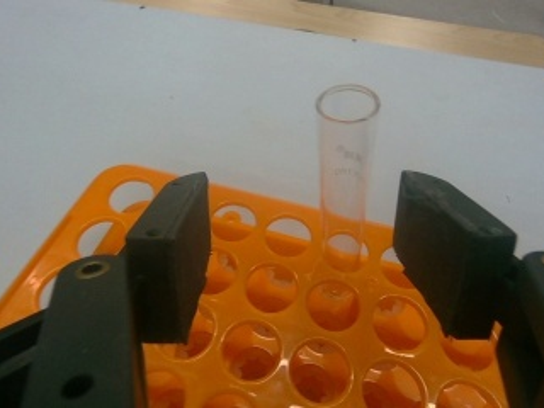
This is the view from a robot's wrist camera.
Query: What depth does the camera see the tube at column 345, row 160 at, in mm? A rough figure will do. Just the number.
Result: 95
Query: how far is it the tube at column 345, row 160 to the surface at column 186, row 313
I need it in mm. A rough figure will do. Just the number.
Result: 53
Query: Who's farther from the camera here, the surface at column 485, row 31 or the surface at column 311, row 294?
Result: surface at column 485, row 31
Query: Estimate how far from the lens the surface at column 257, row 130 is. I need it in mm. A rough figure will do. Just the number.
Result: 250
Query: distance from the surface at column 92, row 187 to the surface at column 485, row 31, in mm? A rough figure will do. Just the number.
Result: 406
